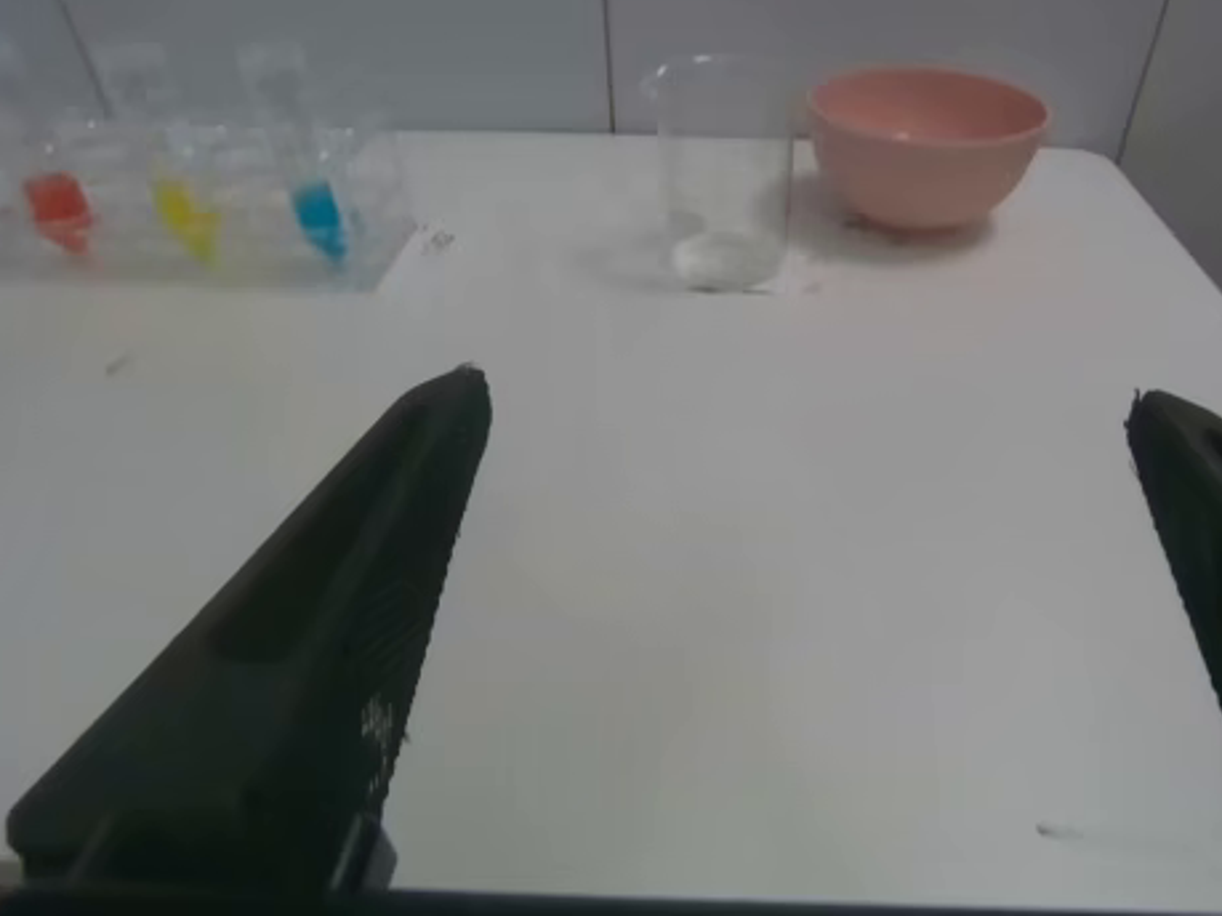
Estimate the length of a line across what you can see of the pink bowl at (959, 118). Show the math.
True size: about 12.6 cm
Opposite edges: (815, 147), (1036, 147)
Size in pixels = 1036 - 815 = 221 px
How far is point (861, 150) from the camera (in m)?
0.492
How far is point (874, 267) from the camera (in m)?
0.512
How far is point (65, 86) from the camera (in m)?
0.665
